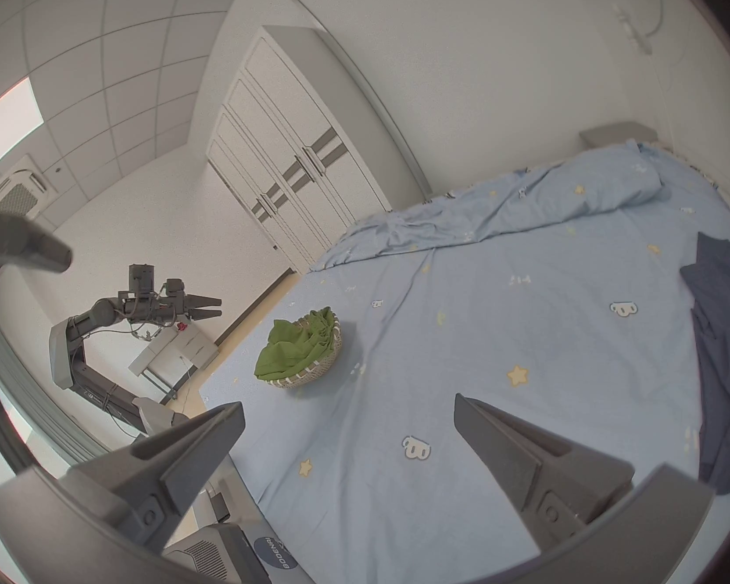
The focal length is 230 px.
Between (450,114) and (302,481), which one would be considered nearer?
(302,481)

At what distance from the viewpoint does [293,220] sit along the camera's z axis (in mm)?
2005

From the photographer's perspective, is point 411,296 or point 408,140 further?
point 408,140

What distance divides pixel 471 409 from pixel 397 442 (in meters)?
0.328

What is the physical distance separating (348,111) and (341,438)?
5.478 feet

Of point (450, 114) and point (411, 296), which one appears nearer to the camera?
point (411, 296)

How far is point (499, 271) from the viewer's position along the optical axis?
0.523m

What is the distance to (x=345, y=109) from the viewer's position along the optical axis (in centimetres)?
120.5

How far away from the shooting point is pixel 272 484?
0.354 meters

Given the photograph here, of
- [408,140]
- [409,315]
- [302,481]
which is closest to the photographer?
[302,481]

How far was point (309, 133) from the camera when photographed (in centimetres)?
128.7

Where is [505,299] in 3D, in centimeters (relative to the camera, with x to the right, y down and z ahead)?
(30.2, 1.6, 45.2)

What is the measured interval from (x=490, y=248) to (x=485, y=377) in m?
0.407

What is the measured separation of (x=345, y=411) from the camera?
442mm

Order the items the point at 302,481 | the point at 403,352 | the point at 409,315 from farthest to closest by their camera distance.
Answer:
1. the point at 409,315
2. the point at 403,352
3. the point at 302,481

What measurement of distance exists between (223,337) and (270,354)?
3209 mm

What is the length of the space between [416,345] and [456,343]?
0.297ft

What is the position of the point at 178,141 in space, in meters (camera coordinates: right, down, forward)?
(-2.853, -2.398, 2.438)

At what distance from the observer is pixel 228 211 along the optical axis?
10.347 ft

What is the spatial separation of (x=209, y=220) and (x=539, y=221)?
12.677 feet

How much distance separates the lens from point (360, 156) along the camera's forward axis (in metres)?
1.267

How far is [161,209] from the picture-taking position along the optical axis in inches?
96.73

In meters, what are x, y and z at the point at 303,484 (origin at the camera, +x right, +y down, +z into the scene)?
(-0.107, 0.360, 0.336)
